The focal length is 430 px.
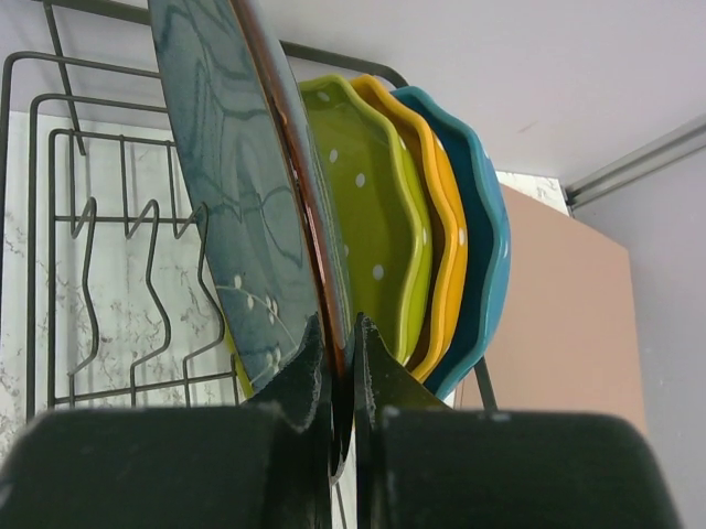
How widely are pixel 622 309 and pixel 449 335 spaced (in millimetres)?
434

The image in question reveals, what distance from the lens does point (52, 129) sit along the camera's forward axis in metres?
0.287

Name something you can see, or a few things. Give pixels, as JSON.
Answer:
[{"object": "dark teal-grey plate", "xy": [237, 209]}]

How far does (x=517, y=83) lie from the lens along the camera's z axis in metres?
0.361

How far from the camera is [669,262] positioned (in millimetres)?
526

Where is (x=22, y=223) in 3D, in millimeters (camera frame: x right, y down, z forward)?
(-211, -27, 274)

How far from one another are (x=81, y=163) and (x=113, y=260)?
7.2cm

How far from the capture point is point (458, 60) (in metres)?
0.321

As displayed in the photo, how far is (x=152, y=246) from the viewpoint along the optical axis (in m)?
0.306

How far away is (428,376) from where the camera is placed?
213 millimetres

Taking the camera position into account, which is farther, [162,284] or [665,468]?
[665,468]

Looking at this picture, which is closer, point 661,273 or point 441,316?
point 441,316

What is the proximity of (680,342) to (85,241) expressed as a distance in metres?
0.632

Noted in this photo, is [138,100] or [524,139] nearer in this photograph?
[138,100]

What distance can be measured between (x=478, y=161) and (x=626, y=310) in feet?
1.429

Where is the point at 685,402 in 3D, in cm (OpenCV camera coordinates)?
(40.2, 16.5, 51.3)

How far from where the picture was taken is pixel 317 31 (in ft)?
0.891

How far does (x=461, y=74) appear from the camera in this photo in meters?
0.337
